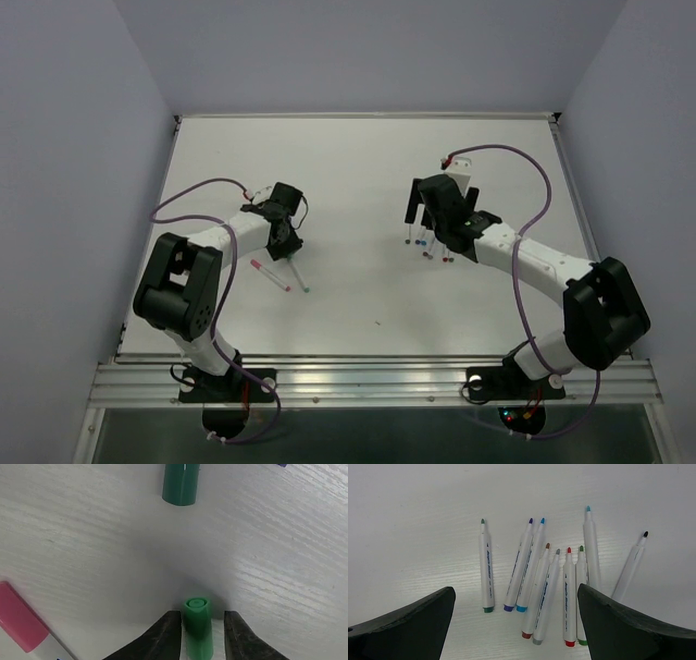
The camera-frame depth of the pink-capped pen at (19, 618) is 0.13 meters.
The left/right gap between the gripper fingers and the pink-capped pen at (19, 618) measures 0.08 meters to the left.
